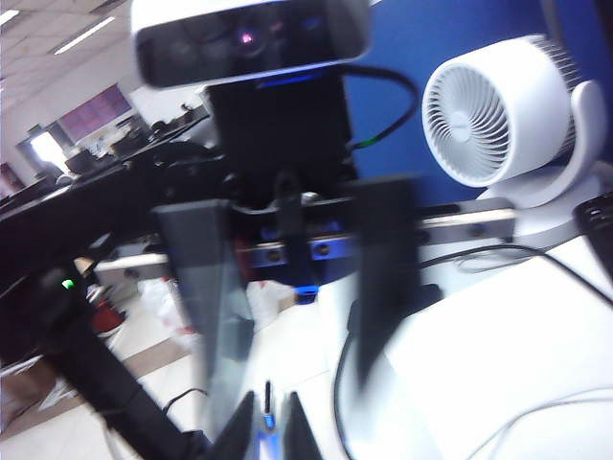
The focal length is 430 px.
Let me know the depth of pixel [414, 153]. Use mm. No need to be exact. About 889 mm.
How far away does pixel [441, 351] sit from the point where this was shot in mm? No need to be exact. About 554 mm.
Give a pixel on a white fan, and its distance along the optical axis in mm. [498, 115], 599 mm
